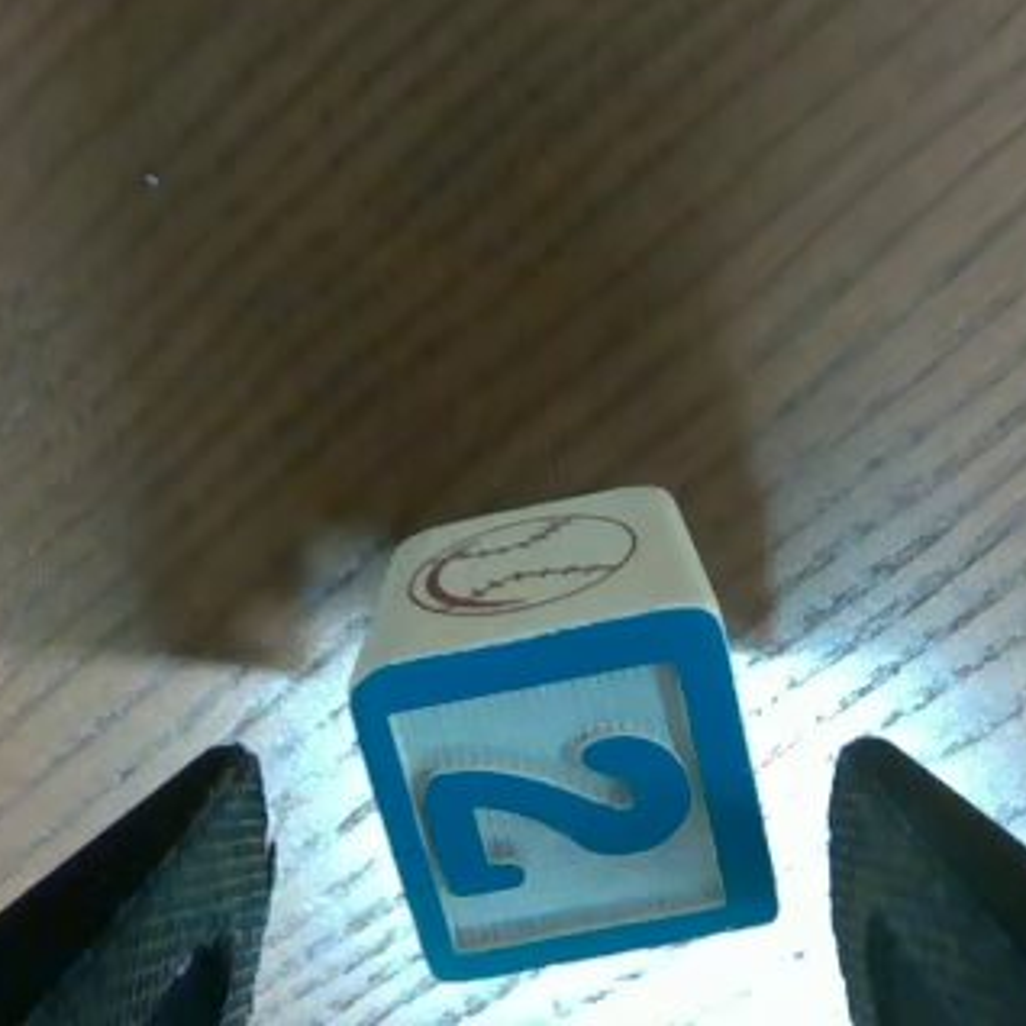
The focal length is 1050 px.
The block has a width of 2.9 centimeters.
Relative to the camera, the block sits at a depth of 7.8 centimeters.
